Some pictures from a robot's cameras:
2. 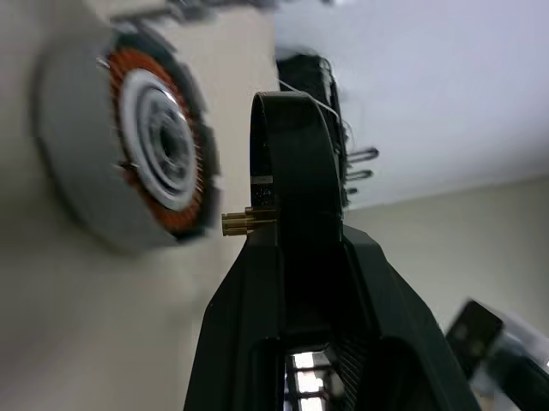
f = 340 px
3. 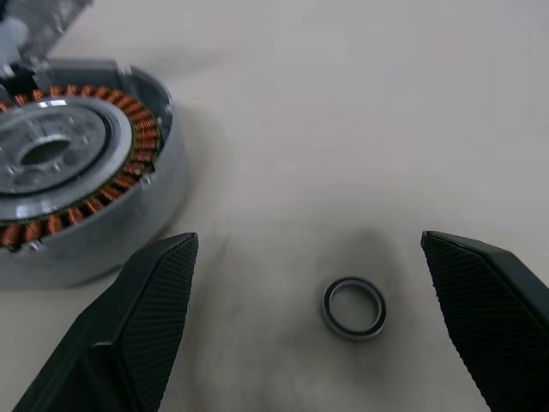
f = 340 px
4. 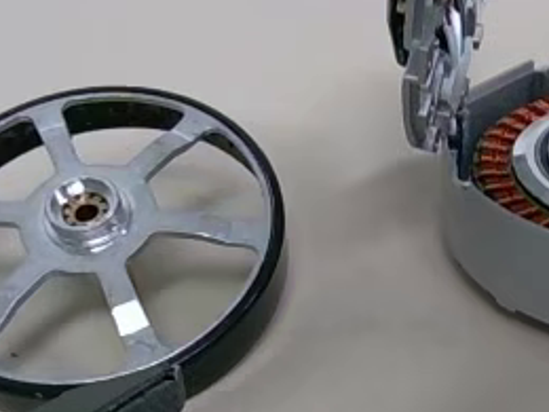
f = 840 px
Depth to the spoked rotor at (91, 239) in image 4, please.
approximately 18.5 cm
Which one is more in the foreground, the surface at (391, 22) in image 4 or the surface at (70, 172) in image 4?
the surface at (391, 22) in image 4
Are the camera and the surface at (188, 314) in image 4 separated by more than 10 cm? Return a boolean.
true
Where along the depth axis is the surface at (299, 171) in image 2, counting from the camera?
approximately 7.4 cm
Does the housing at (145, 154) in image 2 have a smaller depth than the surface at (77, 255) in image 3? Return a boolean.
false
